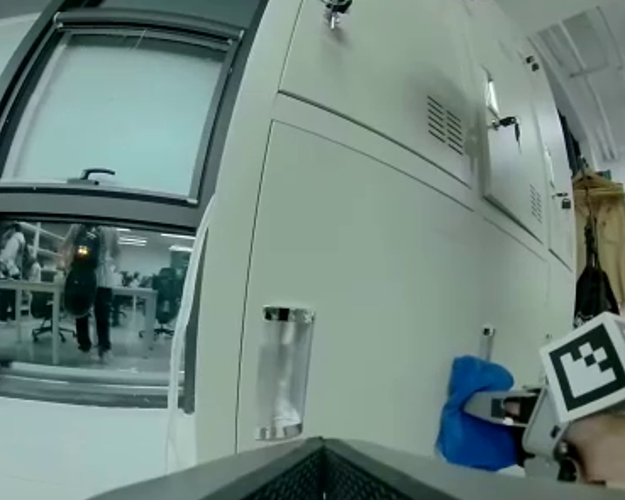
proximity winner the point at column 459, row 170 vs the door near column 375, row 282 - the door near column 375, row 282
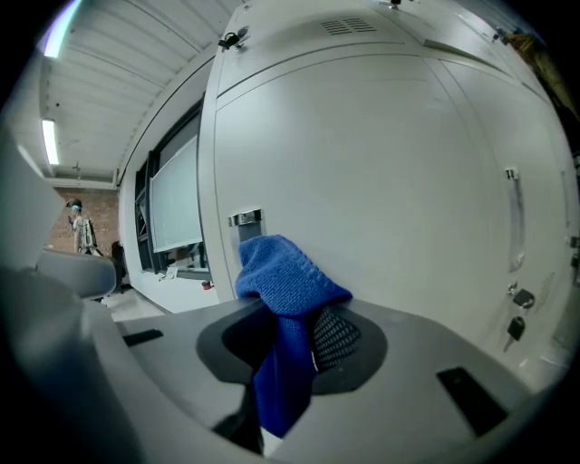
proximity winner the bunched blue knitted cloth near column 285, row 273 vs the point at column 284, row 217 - the bunched blue knitted cloth near column 285, row 273
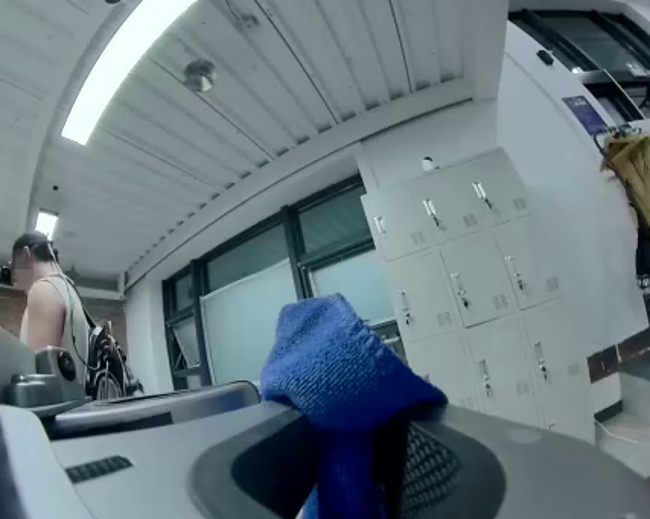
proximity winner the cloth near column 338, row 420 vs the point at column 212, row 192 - the cloth near column 338, row 420
